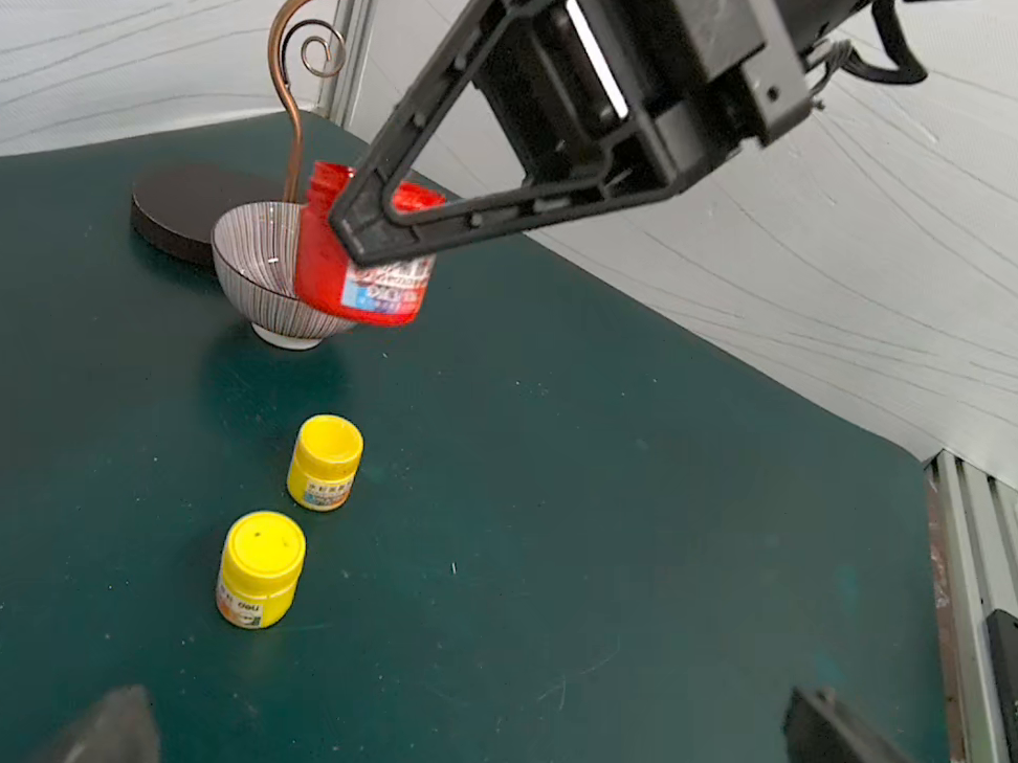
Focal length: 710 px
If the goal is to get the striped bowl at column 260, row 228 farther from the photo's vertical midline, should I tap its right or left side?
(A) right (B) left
(A) right
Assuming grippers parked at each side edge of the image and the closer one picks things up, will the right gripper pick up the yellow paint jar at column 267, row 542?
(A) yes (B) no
(B) no
